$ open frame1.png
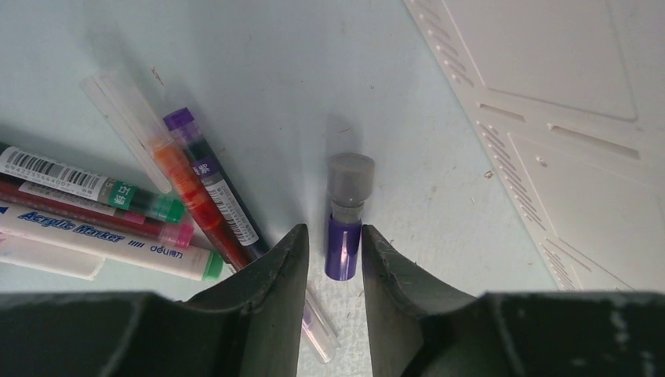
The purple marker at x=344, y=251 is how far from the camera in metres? 0.148
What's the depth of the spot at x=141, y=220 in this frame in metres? 0.129
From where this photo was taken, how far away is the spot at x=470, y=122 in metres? 0.145
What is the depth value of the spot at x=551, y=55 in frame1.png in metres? 0.075
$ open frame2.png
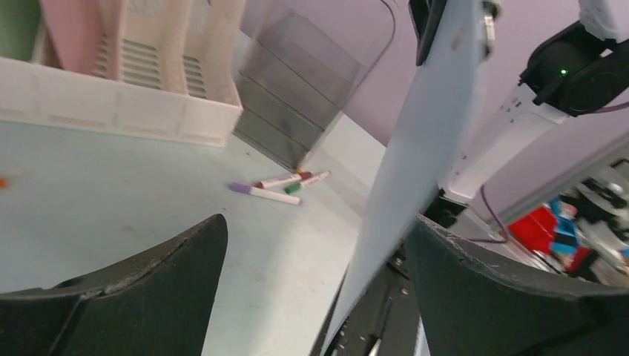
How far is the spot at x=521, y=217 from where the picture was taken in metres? 0.829
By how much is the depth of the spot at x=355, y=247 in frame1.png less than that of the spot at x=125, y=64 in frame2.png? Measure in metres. 0.388
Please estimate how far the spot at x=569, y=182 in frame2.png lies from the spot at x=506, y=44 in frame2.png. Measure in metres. 0.358
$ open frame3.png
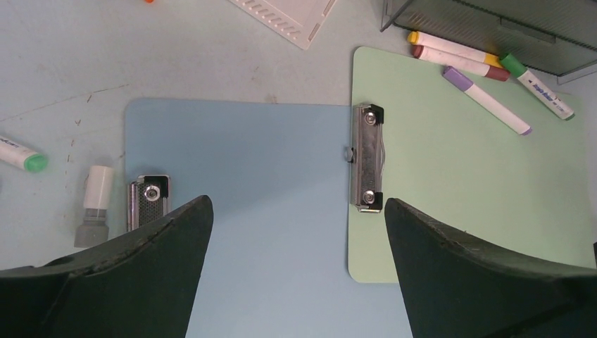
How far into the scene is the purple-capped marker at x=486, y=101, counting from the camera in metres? 0.319
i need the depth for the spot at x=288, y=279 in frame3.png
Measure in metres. 0.243
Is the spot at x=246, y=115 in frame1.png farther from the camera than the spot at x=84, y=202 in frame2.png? no
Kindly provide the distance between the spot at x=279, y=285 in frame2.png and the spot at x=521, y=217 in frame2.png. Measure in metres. 0.710
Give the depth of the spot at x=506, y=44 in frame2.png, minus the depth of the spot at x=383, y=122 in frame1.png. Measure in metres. 0.539
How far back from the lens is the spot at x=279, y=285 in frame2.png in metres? 0.432
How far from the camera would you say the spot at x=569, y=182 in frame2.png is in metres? 0.745
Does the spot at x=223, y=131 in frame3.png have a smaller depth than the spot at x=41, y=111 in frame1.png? no
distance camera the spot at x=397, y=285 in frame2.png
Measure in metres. 0.542
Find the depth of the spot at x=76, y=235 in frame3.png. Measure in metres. 0.194
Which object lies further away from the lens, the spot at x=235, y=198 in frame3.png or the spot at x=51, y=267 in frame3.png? spot at x=235, y=198 in frame3.png
